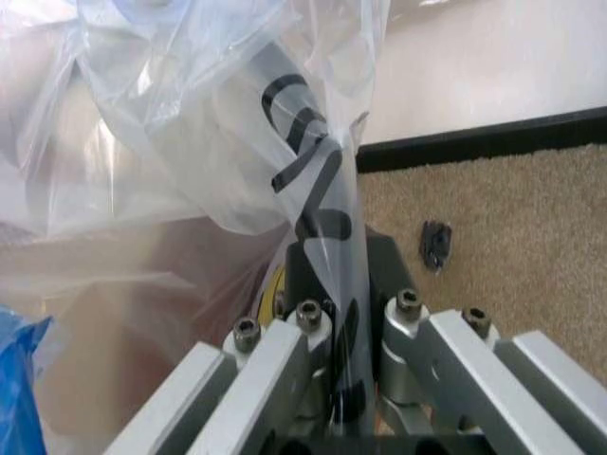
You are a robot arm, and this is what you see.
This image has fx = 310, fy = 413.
the spot at (570, 306) vs the spot at (530, 377) nearer - The spot at (530, 377).
distance camera to the spot at (219, 381) - 7.3 centimeters.
depth at the spot at (307, 315) - 8.7 centimeters.
the spot at (438, 293) camera depth - 44.1 centimeters.
the spot at (542, 164) camera distance - 43.9 centimeters.
depth reading for the spot at (483, 205) - 45.7 centimeters.
